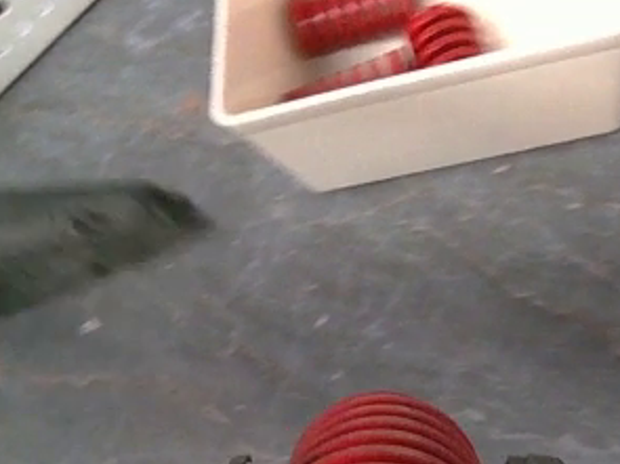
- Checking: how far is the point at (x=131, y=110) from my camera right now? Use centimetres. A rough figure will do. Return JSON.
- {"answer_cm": 40}
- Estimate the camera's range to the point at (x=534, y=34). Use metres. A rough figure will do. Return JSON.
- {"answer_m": 0.32}
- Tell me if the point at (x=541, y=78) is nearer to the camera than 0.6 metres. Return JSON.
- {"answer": true}
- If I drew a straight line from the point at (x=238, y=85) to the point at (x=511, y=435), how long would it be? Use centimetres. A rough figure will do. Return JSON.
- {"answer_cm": 15}
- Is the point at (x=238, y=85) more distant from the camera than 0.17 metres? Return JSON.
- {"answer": true}
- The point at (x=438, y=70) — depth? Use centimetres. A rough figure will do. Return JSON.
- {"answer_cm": 25}
